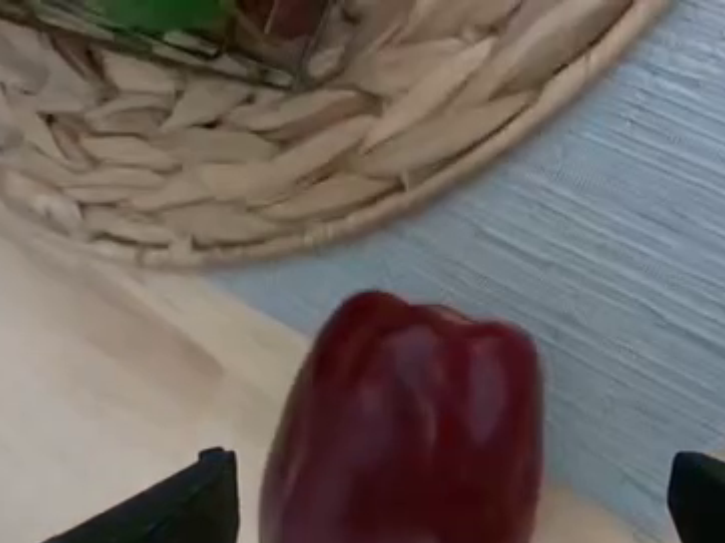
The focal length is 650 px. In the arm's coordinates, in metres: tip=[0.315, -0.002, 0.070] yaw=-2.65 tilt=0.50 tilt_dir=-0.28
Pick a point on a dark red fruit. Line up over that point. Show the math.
Dark red fruit: at (405, 477)
Where the gripper would land: (503, 453)
Gap right in the image ≈ -0.018 m
Gap up in the image ≈ -0.005 m
Image right, in the arm's axes = (cos(yaw), sin(yaw)) = (cos(-2.65), sin(-2.65)) = (-0.882, -0.472)
Image up, in the arm's axes = (-sin(yaw), cos(yaw)) = (0.472, -0.882)
Move = gap right × image right + gap up × image up = -0.018 × (-0.882, -0.472) + (-0.005) × (0.472, -0.882) = (0.014, 0.013) m
New position = tip + move = (0.315, -0.002) + (0.014, 0.013) = (0.329, 0.011) m
Distance to move = √(0.014² + 0.013²) = 0.019 m
Lined up to begin with (within 0.02 m)? 0.019 < 0.02, so yes
